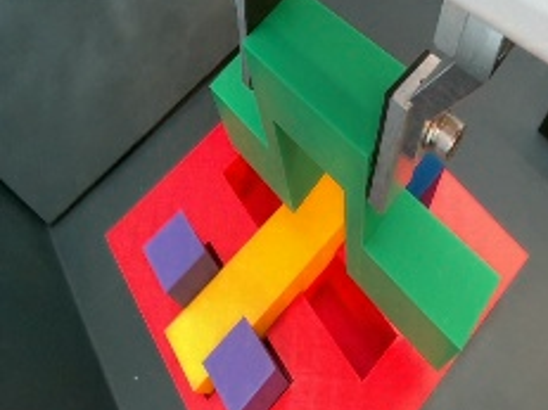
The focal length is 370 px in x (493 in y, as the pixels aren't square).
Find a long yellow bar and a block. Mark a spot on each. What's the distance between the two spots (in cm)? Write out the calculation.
Long yellow bar: pixel (290, 250), depth ≈ 25.0 cm
Block: pixel (243, 373), depth ≈ 20.1 cm
Difference across the image ≈ 5.1 cm
Depth difference = 25.0 - 20.1 = 4.9 cm
Straight-line distance = √(difference across the image² + depth difference²) = √(5.1² + 4.9²) = 7.1 cm
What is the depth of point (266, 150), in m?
0.21
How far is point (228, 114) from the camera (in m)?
0.23
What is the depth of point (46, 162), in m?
0.36
